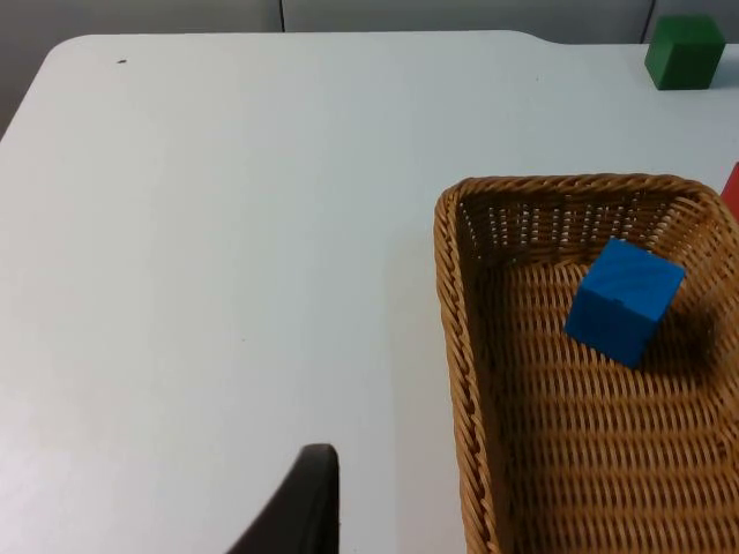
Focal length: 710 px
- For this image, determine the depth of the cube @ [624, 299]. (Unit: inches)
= 16.9
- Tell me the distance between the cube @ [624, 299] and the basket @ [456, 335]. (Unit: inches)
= 4.2
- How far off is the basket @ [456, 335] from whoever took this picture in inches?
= 16.3
